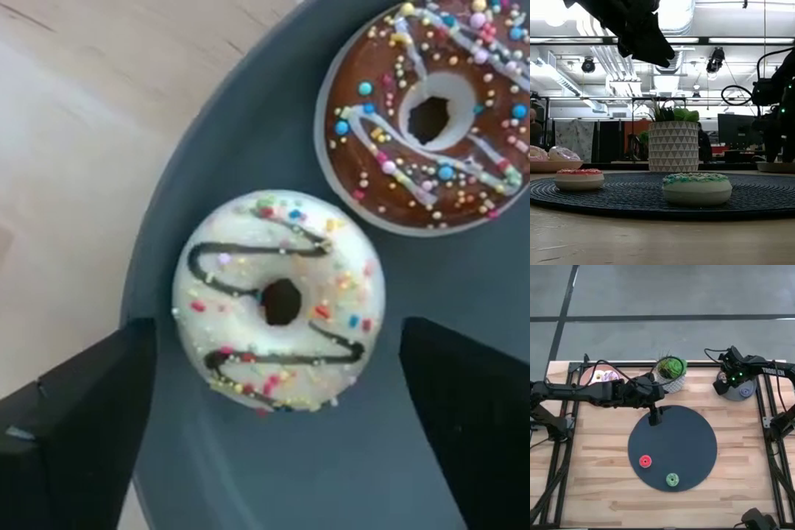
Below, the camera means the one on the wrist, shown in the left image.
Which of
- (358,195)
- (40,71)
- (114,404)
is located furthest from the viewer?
(40,71)

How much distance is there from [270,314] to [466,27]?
0.233 ft

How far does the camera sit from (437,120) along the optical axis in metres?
0.10

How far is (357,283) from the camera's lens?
3.98 inches

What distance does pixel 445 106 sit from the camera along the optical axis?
0.340 ft

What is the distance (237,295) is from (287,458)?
47mm

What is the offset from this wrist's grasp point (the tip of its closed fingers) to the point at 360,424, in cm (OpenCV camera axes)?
(1.8, 2.2, 1.0)

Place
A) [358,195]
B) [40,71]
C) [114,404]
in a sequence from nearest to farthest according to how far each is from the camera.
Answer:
[114,404]
[358,195]
[40,71]

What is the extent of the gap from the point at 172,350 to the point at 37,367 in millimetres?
46

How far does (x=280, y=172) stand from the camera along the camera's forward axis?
110 millimetres

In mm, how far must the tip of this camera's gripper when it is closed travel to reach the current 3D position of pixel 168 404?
34

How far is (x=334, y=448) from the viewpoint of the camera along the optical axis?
121 mm

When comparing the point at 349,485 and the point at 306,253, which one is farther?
the point at 349,485

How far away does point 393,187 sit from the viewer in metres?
0.10

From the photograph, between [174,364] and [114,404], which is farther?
[174,364]

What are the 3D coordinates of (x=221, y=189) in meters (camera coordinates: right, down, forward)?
(-0.010, -0.017, 0.109)

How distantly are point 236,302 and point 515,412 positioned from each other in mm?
57

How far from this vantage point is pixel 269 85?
0.10 meters

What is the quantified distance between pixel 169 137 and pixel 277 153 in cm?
3.0

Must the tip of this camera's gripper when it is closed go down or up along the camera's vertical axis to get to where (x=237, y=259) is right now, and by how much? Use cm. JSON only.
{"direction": "up", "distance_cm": 1.9}

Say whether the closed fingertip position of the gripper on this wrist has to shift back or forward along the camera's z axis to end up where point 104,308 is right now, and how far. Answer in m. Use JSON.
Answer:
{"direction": "forward", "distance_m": 0.018}

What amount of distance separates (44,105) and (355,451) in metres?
0.12

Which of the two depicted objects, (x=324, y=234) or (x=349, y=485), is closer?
(x=324, y=234)

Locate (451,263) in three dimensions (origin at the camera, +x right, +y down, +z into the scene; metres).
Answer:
(0.043, 0.000, 0.112)

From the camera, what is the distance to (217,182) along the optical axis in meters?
0.11

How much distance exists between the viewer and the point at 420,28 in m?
0.09

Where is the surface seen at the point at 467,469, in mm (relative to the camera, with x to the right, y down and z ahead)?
(35, 36, 85)
